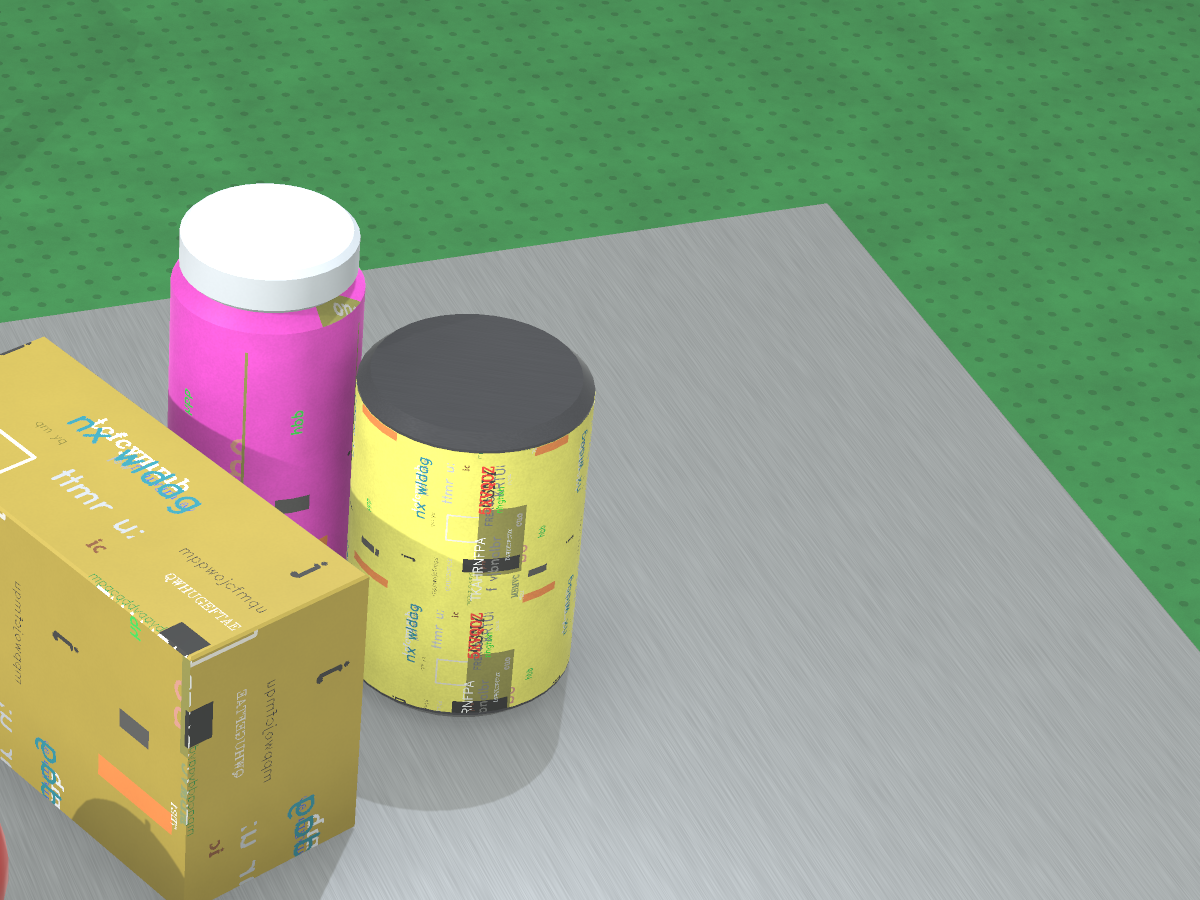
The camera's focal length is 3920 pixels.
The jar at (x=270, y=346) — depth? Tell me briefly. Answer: The jar at (x=270, y=346) sits about 1.20m away.
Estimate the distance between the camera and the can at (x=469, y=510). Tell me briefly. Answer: The depth is 1.19m.
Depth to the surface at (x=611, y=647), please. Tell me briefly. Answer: 1.28m.
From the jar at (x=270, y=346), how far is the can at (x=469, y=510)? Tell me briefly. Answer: It's about 0.08m.
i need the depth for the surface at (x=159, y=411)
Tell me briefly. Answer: That's 1.37m.
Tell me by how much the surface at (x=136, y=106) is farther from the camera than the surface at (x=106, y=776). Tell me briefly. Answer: Estimated 2.05m.
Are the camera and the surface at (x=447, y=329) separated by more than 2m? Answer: no
